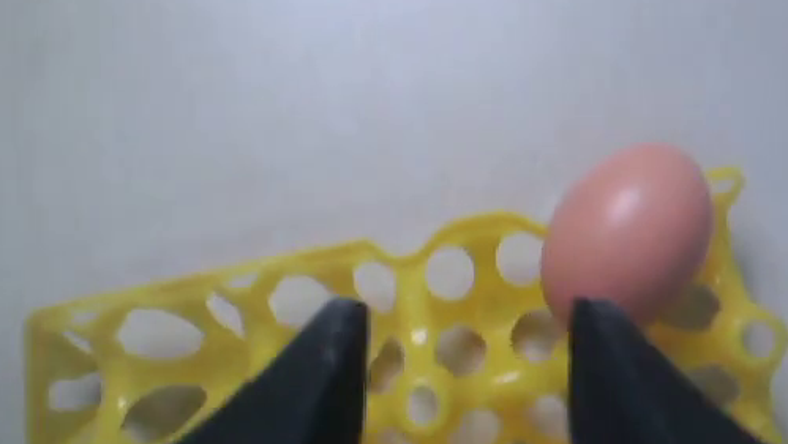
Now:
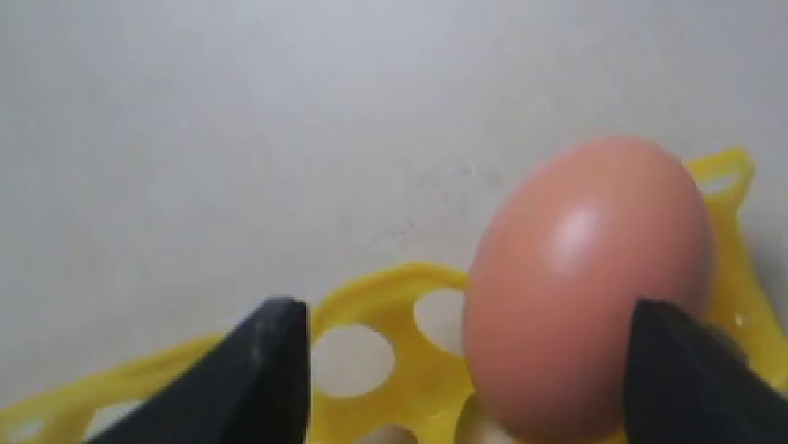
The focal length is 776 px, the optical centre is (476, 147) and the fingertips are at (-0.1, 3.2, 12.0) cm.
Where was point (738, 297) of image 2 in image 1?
[720, 265]
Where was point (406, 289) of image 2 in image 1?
[494, 229]
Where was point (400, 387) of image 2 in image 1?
[473, 302]
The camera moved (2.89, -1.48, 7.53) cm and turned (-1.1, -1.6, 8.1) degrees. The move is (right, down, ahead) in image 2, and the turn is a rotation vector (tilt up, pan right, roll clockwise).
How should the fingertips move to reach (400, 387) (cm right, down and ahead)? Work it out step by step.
Match in image 1: (473, 302)
Lens distortion: small
Without the rotation = (473, 302) rotated by (1.1, 1.6, -8.1) degrees = (515, 284)
Disparity in x = 515 - 400 = 115 px
Pixels from centre = 515 - 476 = 39 px
Depth = (focal length · move right - pixels from centre · move ahead) / disparity = (776 · 2.89 - 39 · 7.53) / 115 = (2242.64 - 293.67) / 115 = 1948.97 / 115 = 16.9 cm
Right of the camera = (x - centre x) · depth / focal length = (400 - 476) · 16.9 / 776 = -1.7 cm
Down from the camera = (y - centre y) · depth / focal length = (387 - 147) · 16.9 / 776 = 5.2 cm
From the fingertips = (right, down, depth) - fingertips = (-1.7, 5.2, 16.9) - (-0.1, 3.2, 12.0) = (-1.6, 2.0, 4.9) cm
Would closing now pinch that exact spot? no
